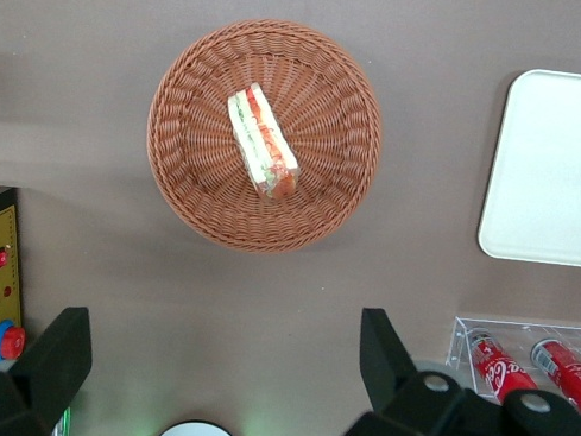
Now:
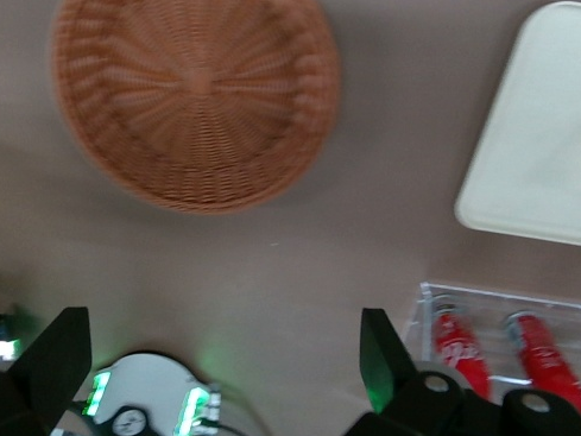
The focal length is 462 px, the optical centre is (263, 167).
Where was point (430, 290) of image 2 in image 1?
[465, 324]
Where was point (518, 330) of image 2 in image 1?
[548, 356]
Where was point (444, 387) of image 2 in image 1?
on the gripper
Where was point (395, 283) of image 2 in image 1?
[432, 320]
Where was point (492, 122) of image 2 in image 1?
[497, 164]
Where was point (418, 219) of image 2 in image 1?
[447, 254]
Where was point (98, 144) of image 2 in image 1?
[177, 193]
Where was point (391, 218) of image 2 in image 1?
[424, 254]
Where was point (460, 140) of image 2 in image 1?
[474, 181]
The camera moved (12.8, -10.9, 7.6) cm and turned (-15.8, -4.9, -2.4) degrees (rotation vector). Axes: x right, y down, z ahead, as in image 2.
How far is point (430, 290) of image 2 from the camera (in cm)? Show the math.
In image 1: (465, 324)
Lens distortion: small
Without the rotation = (465, 324) rotated by (15.8, 4.9, 2.4) degrees = (497, 203)
Shift in y = 203 - 290 = -87 px
Pixels from centre = 203 - 167 = 36 px
Depth = (focal length · move down - pixels from centre · move ahead) / shift = (462 · (-10.9) - 36 · 7.6) / (-87) = (-5035.8 - 273.6) / (-87) = -5309.4 / (-87) = 61.0 cm
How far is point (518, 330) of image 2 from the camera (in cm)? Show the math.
In image 1: (548, 356)
Lens distortion: small
Without the rotation = (548, 356) rotated by (15.8, 4.9, 2.4) degrees = (576, 237)
Shift in y = 237 - 330 = -93 px
Pixels from centre = 237 - 167 = 70 px
Depth = (focal length · move down - pixels from centre · move ahead) / shift = (462 · (-10.9) - 70 · 7.6) / (-93) = (-5035.8 - 532) / (-93) = -5567.8 / (-93) = 59.9 cm
